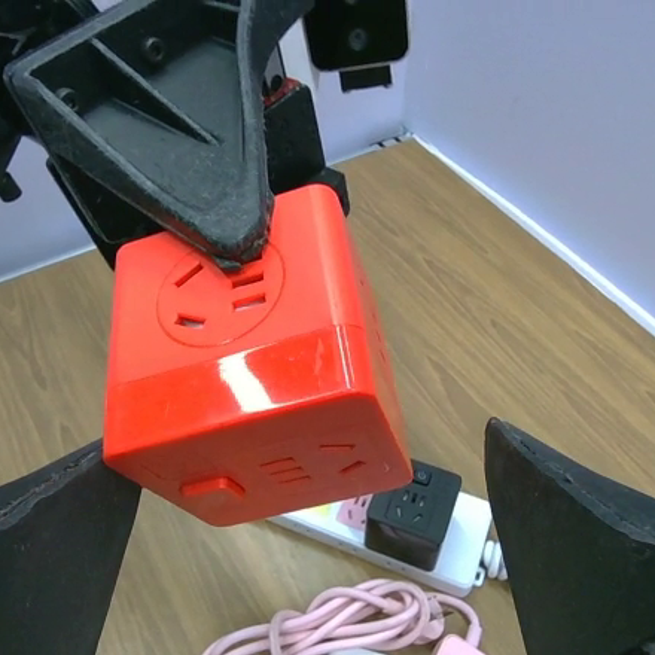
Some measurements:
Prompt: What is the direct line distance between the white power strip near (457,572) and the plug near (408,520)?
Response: 7.5 centimeters.

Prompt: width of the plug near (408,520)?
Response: 5.8 centimeters.

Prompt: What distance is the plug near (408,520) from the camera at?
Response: 42.5 centimeters.

